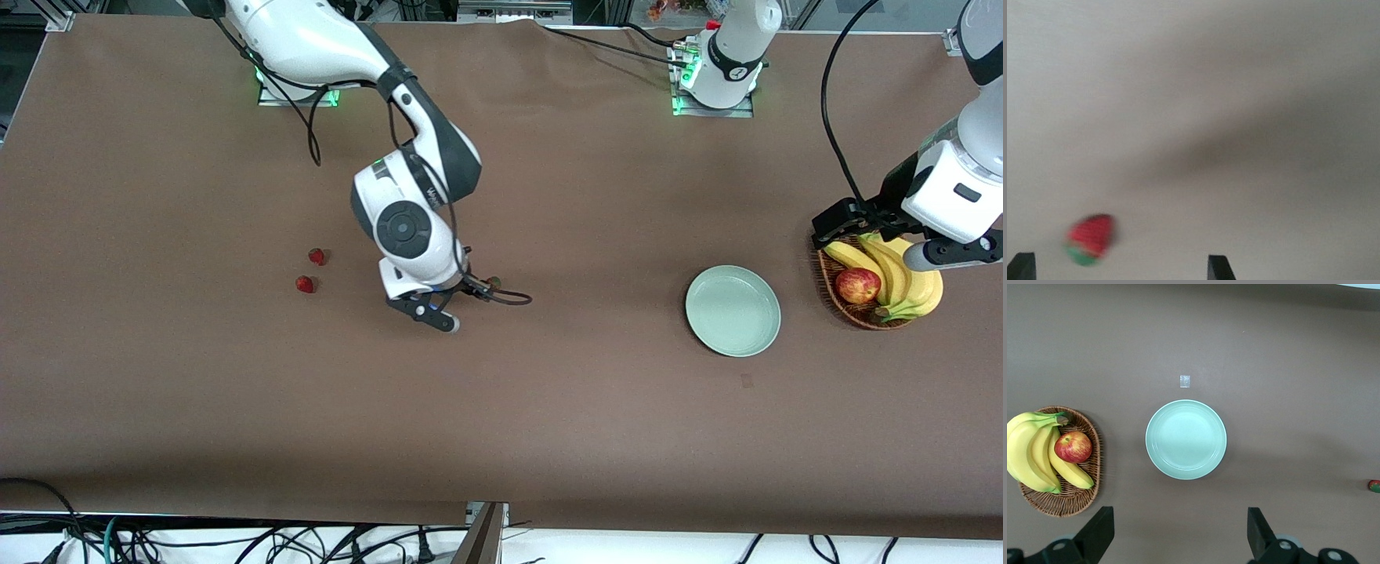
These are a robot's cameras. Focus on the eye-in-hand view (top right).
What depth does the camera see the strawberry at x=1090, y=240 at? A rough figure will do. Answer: 30 centimeters
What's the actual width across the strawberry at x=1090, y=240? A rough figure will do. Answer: 3 centimeters
